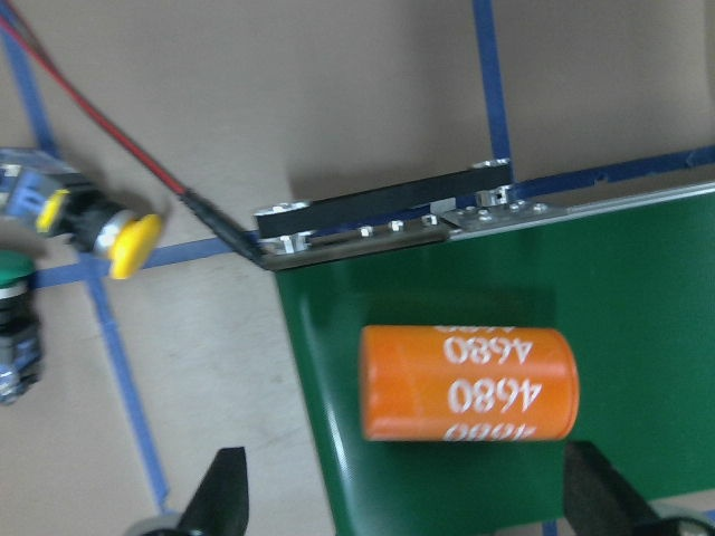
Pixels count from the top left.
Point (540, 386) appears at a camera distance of 203 millimetres.
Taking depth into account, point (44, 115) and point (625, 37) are 310 millimetres apart.
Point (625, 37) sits 275 millimetres from the camera.
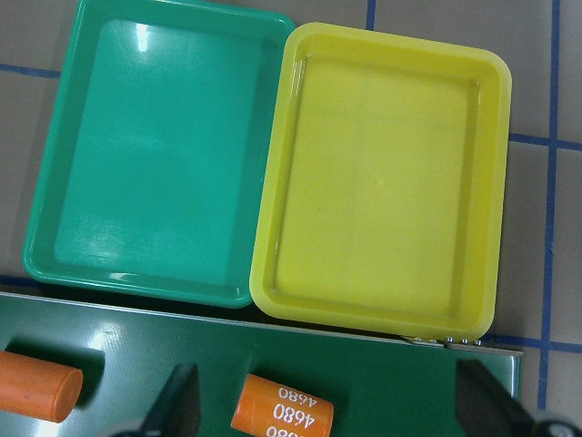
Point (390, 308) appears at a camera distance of 470 millimetres.
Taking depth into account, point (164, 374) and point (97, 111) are 299 millimetres apart.
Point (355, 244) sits 477 millimetres from the camera.
